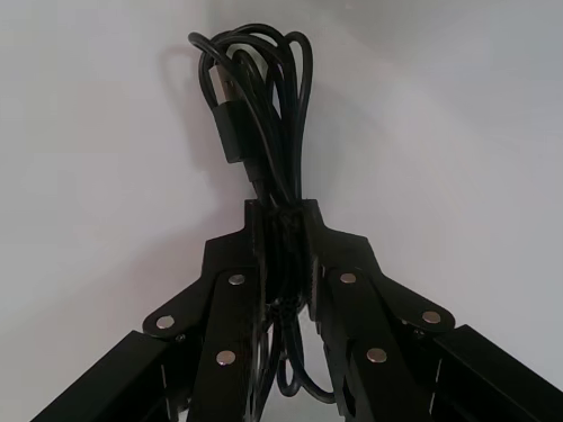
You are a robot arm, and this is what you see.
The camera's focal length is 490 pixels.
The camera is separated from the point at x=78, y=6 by 158 millimetres.
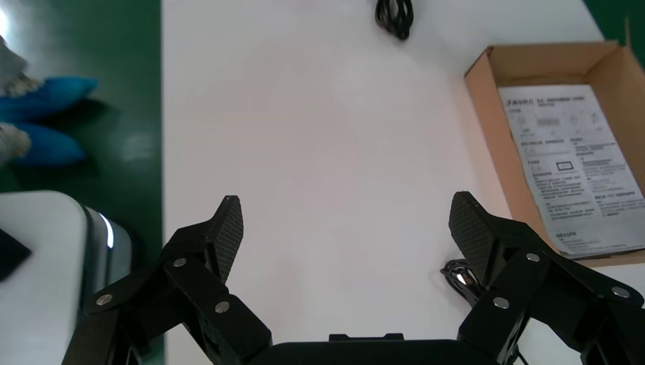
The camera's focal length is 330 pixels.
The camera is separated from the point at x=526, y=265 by 94 millimetres.
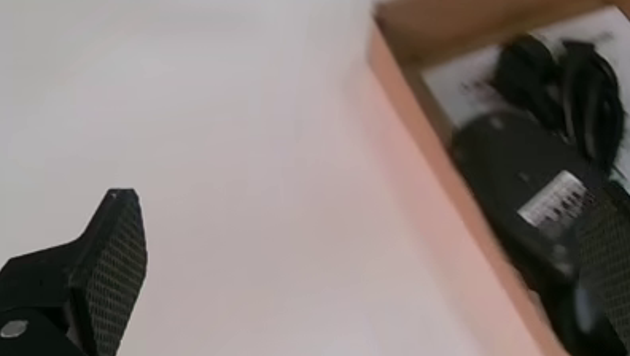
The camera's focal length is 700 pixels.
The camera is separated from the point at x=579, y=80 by 391 millimetres.
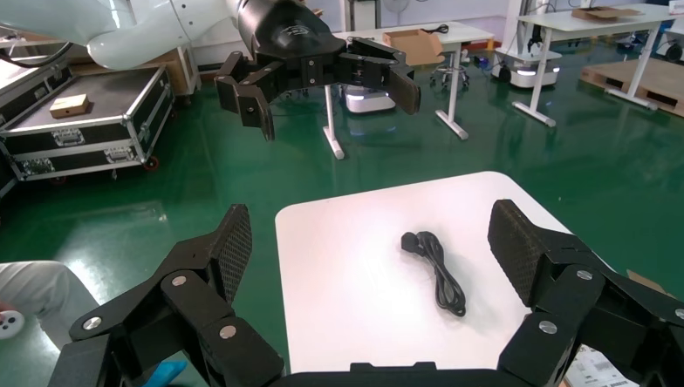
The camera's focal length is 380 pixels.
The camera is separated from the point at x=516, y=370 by 69 millimetres.
